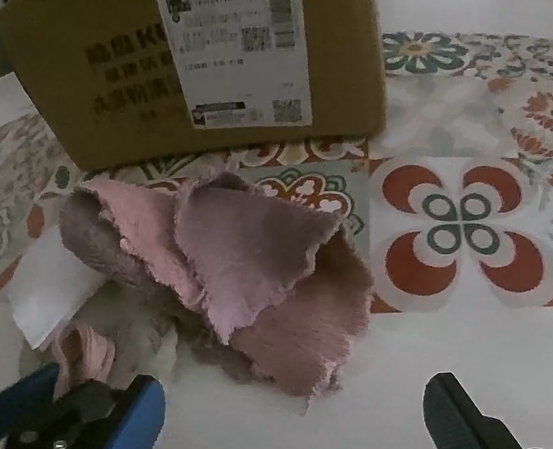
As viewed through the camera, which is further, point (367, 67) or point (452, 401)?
point (367, 67)

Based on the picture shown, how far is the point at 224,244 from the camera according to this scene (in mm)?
160

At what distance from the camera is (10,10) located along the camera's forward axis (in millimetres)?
180

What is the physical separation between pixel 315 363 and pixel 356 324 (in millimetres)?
25

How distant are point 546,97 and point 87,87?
315 mm

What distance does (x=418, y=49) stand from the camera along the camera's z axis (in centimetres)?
30.7

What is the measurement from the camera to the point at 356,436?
5.15 inches

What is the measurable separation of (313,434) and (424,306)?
0.070 metres

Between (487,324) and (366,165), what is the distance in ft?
0.370

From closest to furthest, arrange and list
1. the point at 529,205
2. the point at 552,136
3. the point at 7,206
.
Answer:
the point at 529,205, the point at 552,136, the point at 7,206

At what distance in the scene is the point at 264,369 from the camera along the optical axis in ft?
0.491

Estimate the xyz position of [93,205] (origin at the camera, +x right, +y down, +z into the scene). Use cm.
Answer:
(-7.5, -0.9, 15.2)

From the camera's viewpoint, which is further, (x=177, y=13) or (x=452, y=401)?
(x=177, y=13)

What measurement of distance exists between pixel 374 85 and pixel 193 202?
11.8cm

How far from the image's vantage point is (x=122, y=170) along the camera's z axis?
0.283m

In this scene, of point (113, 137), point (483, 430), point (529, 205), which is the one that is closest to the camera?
point (483, 430)

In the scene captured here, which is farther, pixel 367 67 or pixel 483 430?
pixel 367 67

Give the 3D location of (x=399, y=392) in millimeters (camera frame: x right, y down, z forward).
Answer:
(47, 64, 138)

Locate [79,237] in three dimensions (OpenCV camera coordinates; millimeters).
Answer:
(-82, 4, 152)

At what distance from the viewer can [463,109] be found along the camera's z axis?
0.786 ft

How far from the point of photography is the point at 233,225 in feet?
0.538

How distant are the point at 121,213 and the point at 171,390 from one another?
0.079m

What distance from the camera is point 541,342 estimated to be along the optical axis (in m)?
0.133
